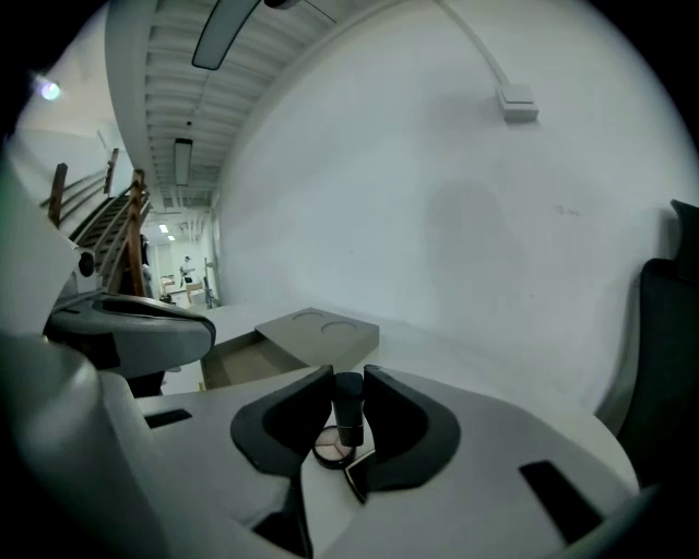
The estimated depth of the dark makeup tube at (347, 406) from the camera is 8.8 cm.
The surface at (448, 162) has a depth from the camera of 31.5 cm.
The camera sees the surface at (280, 314) at a depth of 57.9 cm.
Ranking the surface at (387, 166) and the surface at (244, 308) by depth, the farther comes out as the surface at (244, 308).
The surface at (218, 288) lies at roughly 270.8 cm from the camera.
